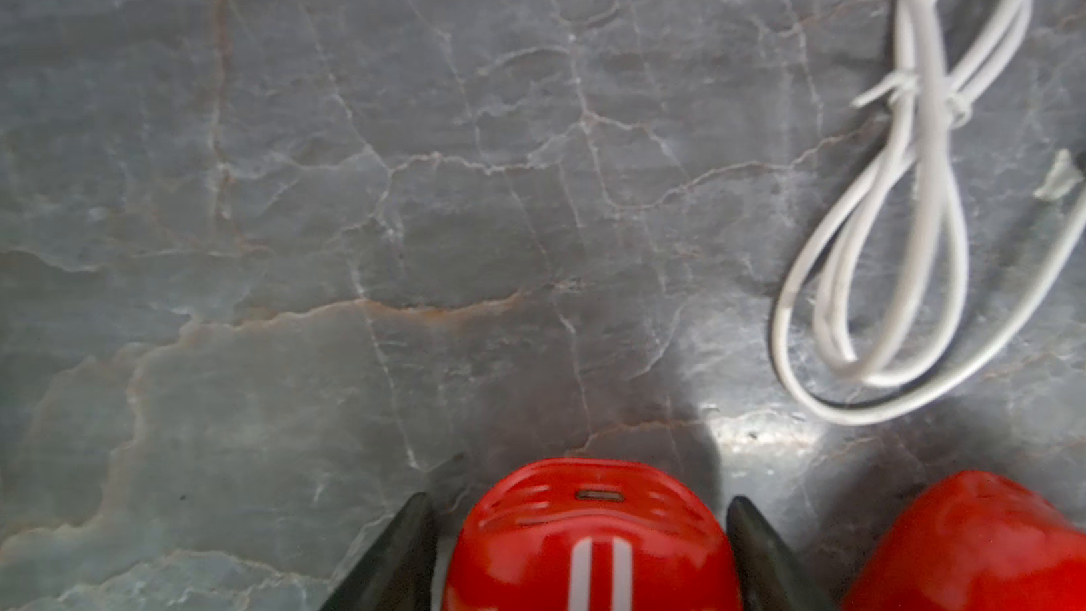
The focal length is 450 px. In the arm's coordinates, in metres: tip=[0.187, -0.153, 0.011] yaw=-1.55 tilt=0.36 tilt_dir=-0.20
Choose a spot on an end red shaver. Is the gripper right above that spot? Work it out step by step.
End red shaver: at (591, 581)
Spot straight below the gripper: (584, 522)
Gap right in the picture ≈ -0.001 m
Gap up in the picture ≈ 0.008 m (as if seen from straight overhead; perspective puts the point's pixel below the landing spot)
Picture right, in the arm's axes = (cos(yaw), sin(yaw)) = (cos(-1.55), sin(-1.55)) = (0.021, -1.000)
Picture up, in the arm's axes = (-sin(yaw), cos(yaw)) = (1.000, 0.021)
Move = gap right × picture right + gap up × picture up = -0.001 × (0.021, -1.000) + 0.008 × (1.000, 0.021) = (0.008, 0.001) m
Goal = tip + move = (0.187, -0.153) + (0.008, 0.001) = (0.195, -0.152) m
Length of the move = √(0.008² + 0.001²) = 0.008 m
Lined up (within 0.02 m)? 0.008 < 0.02, so yes
